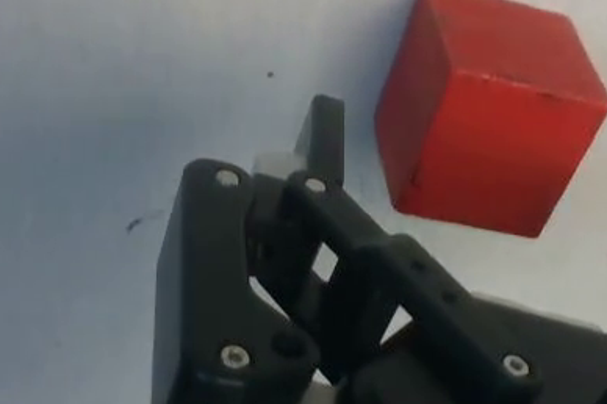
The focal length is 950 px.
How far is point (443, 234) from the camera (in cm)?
35.4
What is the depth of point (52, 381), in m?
0.39
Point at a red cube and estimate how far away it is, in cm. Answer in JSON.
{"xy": [488, 104], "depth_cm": 25.7}
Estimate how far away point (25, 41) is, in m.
0.28
